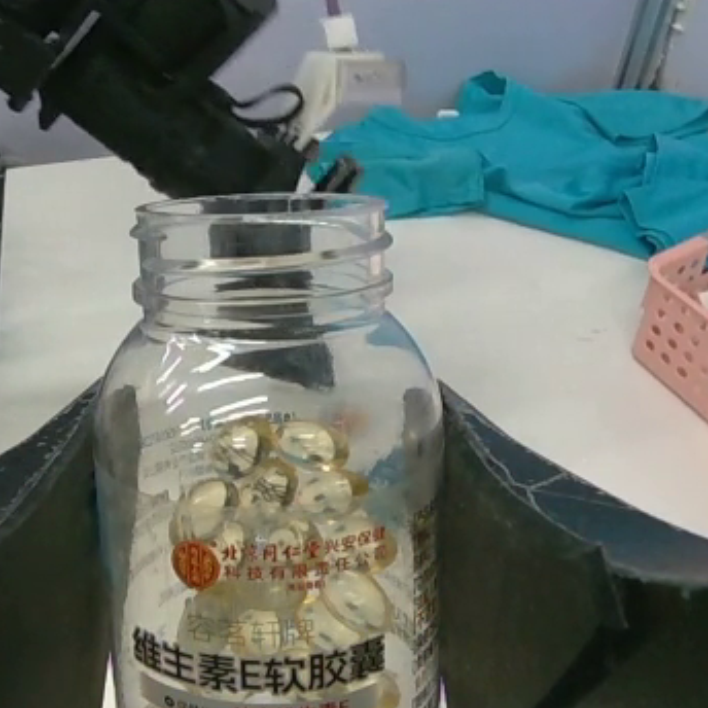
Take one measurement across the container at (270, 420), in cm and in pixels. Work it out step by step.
Actual size ≈ 4.6 cm
Edges: (99, 493), (437, 493)
Apparent size = 437 - 99 = 338 px
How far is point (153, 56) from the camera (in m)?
0.368
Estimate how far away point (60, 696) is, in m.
0.096
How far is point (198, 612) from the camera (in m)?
0.097
